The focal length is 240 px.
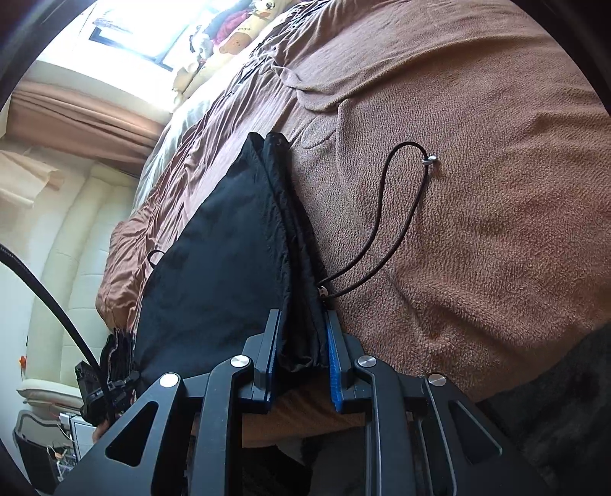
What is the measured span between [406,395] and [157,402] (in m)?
0.080

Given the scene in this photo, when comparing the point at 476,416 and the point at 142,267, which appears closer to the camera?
the point at 476,416

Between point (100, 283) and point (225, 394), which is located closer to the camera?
point (225, 394)

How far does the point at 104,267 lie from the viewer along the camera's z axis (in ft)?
3.420

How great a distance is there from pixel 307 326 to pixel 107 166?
2024mm

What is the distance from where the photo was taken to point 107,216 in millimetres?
1222

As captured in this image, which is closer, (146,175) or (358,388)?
(358,388)

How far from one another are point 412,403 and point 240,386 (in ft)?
0.195

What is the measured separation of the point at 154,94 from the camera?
112.7 cm

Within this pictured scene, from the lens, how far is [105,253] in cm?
109.2

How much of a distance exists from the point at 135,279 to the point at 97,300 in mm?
275

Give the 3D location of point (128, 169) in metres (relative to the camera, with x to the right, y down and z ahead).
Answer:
(-1.321, -0.693, 1.371)

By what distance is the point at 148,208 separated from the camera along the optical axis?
95.5cm

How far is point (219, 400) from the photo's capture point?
6.0cm

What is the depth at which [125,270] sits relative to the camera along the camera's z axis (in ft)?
2.501

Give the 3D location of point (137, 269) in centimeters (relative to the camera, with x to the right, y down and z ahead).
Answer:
(-61.5, 2.7, 74.2)

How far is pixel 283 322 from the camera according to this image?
112mm
